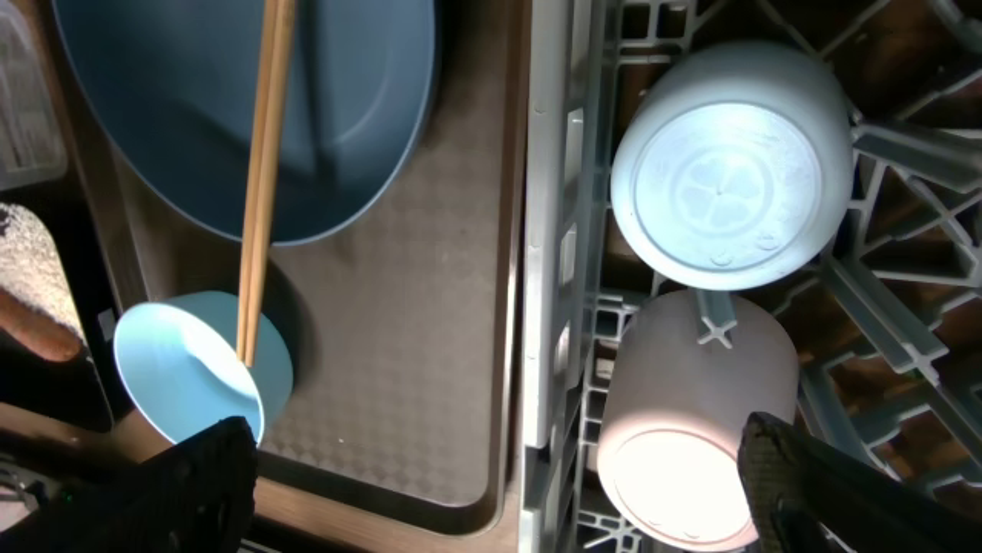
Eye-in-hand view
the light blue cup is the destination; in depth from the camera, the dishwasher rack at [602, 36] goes farther
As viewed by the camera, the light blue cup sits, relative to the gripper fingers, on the left.
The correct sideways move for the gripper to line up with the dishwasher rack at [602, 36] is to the right.
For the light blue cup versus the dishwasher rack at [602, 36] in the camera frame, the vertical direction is down.
